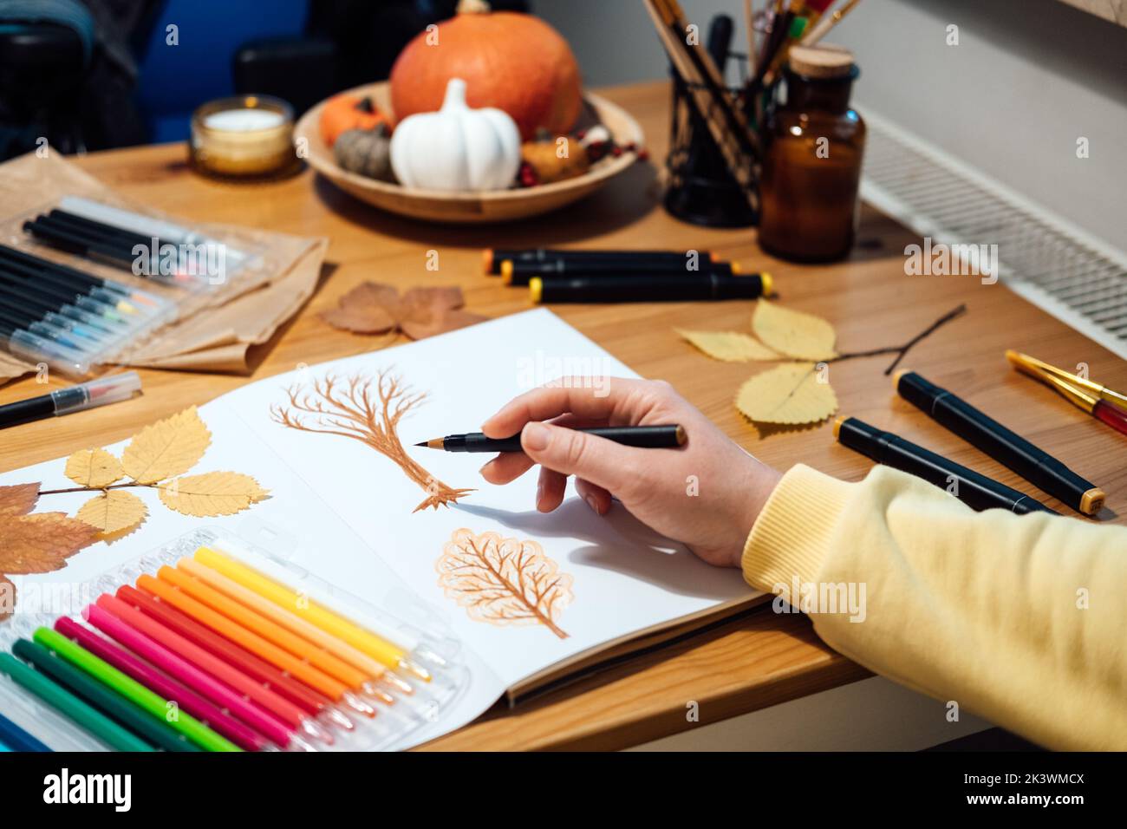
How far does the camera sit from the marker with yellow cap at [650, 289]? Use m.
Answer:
1.138 metres
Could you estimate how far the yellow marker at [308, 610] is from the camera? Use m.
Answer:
0.837 metres
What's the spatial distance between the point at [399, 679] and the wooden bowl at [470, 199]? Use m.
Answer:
0.462 metres
